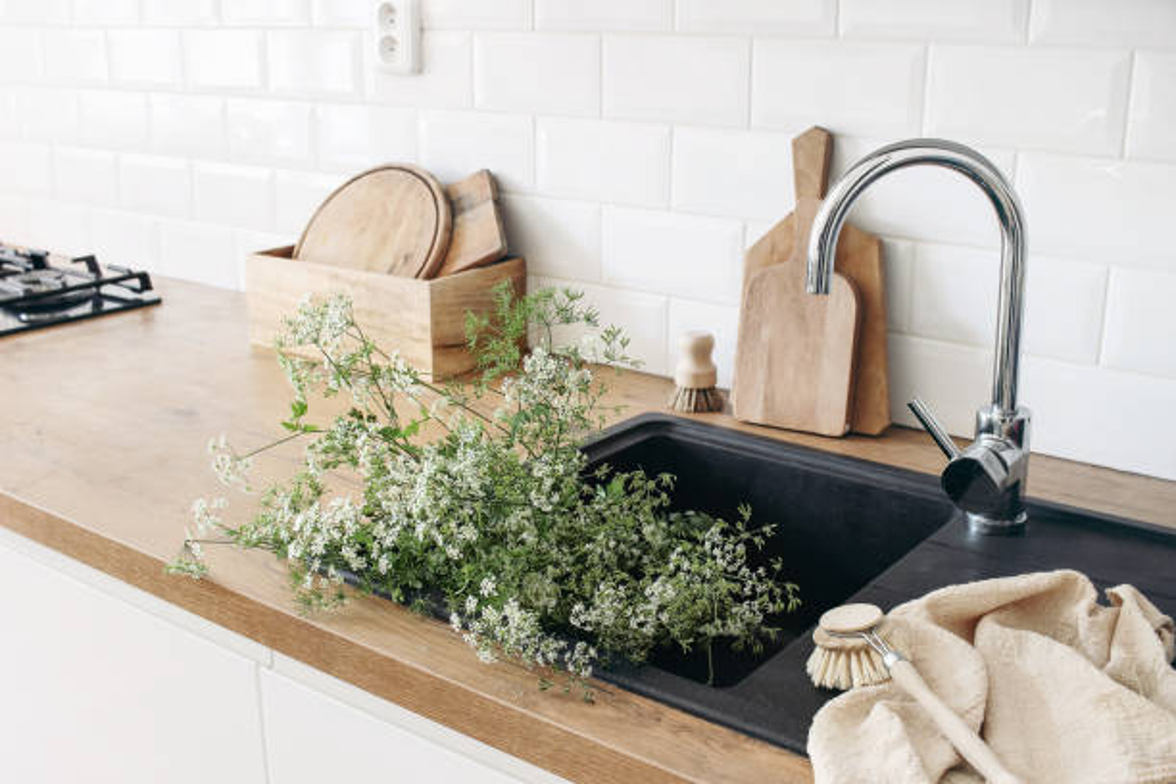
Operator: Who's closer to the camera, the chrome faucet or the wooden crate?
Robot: Closer: the chrome faucet
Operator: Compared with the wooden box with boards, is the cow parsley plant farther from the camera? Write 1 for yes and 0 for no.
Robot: 0
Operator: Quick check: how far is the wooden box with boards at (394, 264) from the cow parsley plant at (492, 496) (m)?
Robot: About 0.66 m, straight-line.
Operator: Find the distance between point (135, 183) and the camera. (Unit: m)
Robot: It's about 2.65 m away.
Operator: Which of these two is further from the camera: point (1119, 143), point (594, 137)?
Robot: Point (594, 137) is more distant.
